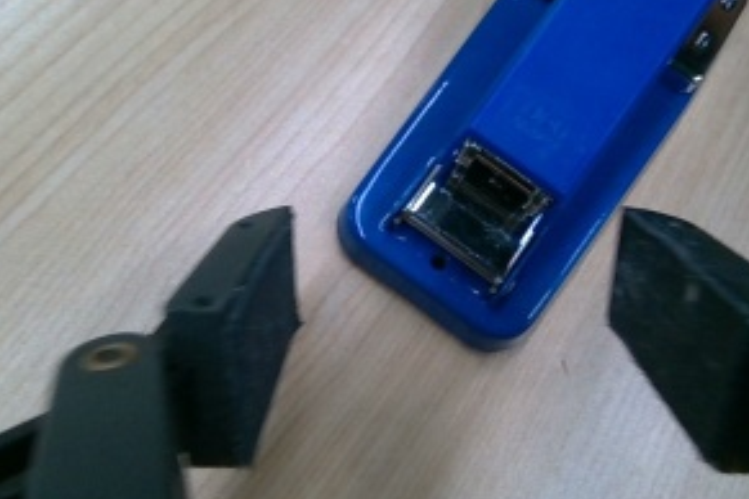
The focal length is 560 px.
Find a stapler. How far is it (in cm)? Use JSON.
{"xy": [575, 99], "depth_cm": 10.2}
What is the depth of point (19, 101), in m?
0.13
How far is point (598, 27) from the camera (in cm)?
10.4
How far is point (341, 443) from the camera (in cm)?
11.5
